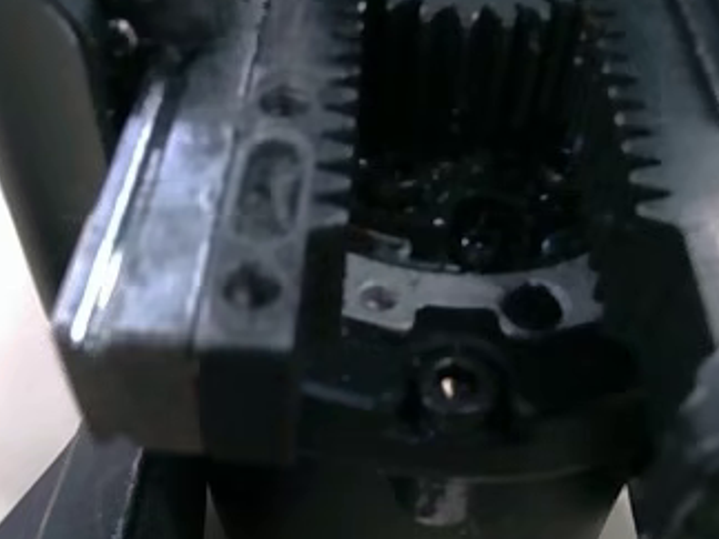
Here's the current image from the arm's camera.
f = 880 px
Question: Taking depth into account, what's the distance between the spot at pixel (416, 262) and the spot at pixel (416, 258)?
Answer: It comes to 0.002 m.

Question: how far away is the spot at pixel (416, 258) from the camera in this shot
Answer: Depth: 0.067 m.

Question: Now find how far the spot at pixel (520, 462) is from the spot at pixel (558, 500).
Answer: It's about 0.017 m.

